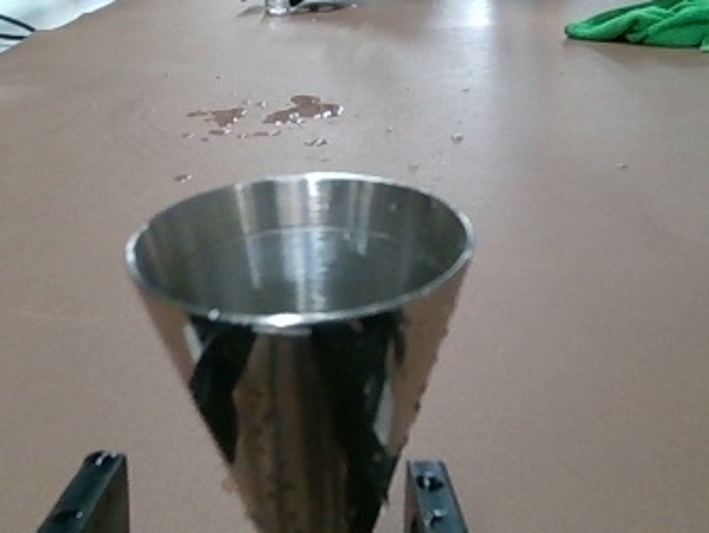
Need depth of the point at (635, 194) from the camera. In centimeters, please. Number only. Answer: 44.8
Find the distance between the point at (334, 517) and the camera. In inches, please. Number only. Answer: 4.8
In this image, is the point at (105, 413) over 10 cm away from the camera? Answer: yes
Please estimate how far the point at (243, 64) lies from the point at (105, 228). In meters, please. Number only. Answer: 0.420
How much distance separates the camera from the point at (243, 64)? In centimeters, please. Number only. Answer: 80.5
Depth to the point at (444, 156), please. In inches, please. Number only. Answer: 20.5
